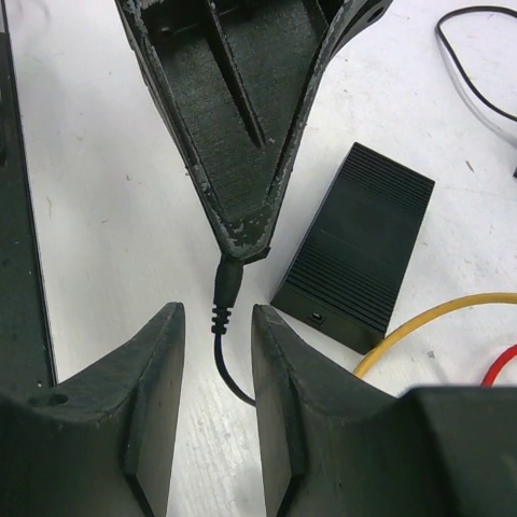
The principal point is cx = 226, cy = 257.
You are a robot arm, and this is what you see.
What translation, in cm, carries the fingertip point onto the small black barrel plug? Express it along the camera axes: x forward, y left, z up.
0.3, -0.4, 1.0
With axes x forward, y left, z up, give the vector in cm that goes from the camera to the small black ribbed switch.
29.0, -8.1, -0.1
